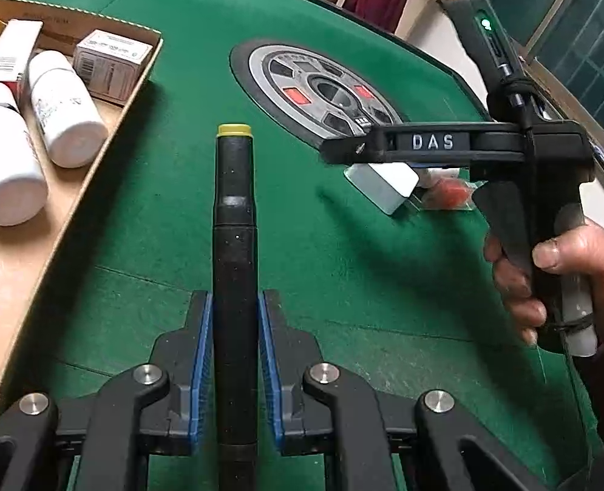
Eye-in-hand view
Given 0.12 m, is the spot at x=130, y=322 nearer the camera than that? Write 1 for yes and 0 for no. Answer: 0
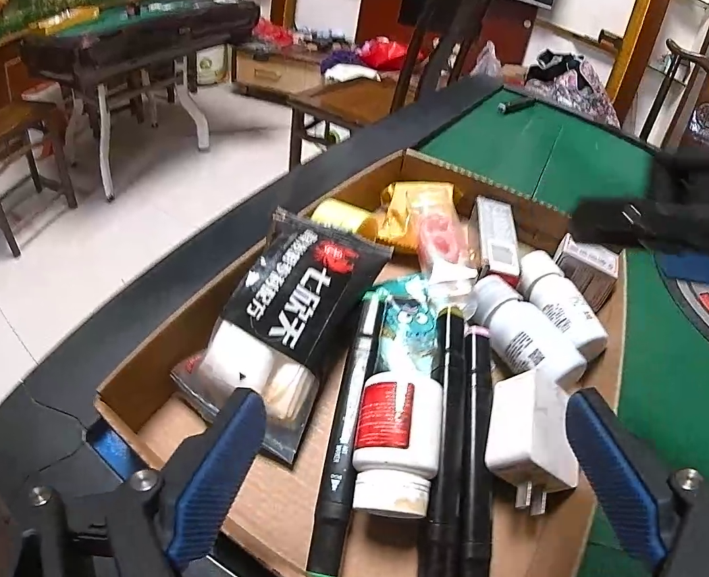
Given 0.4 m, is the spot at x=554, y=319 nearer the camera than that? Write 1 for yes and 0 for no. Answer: 1
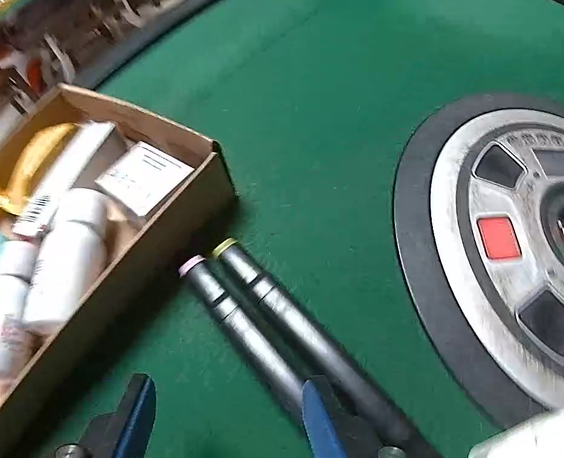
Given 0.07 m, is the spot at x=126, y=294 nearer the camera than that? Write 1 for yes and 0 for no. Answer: 0
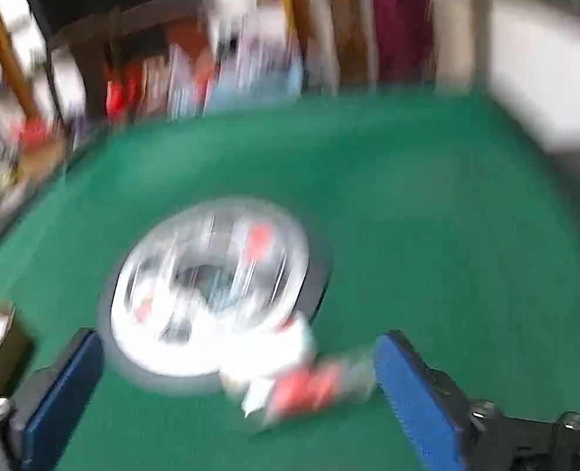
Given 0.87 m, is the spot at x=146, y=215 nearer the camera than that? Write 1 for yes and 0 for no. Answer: 1
